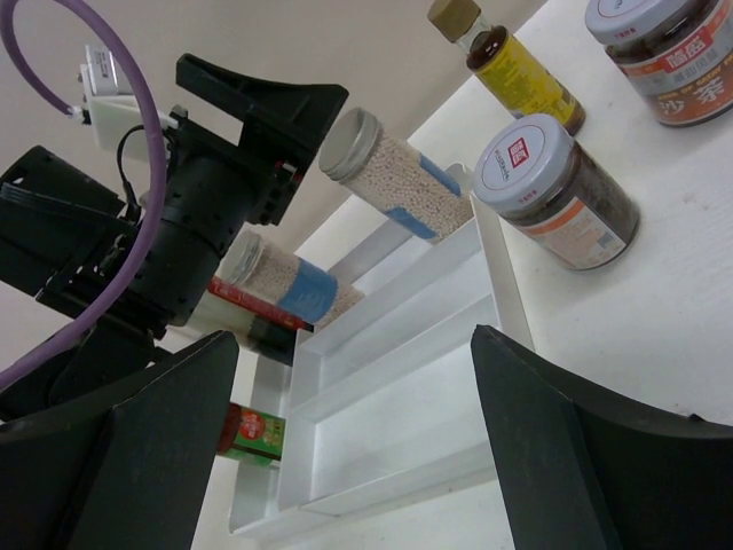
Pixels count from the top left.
Is the white-lidded jar located at column 372, row 163 beyond where the jaws end up after a 40 centimeters advance along their pointing direction? (Y/N)
N

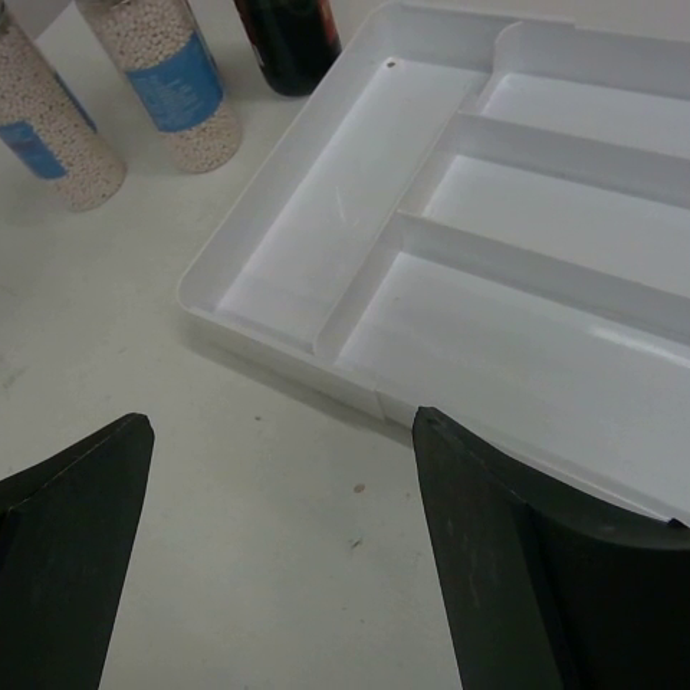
Is the tall dark bottle located at column 292, row 35 beyond where the jaws end up after a 80 centimeters advance along their pointing direction? (Y/N)
N

